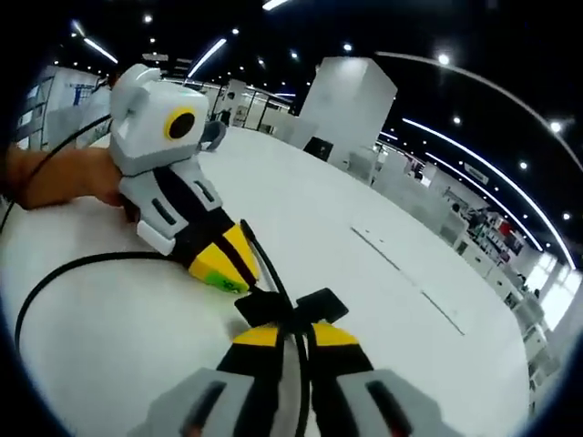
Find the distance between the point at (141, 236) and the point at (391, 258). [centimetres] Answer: 35.1 cm
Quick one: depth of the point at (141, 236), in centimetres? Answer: 10.7 cm
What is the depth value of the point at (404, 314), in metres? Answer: 0.192 m
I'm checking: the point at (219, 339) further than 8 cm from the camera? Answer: Yep
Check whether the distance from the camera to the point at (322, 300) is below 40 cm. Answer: Yep
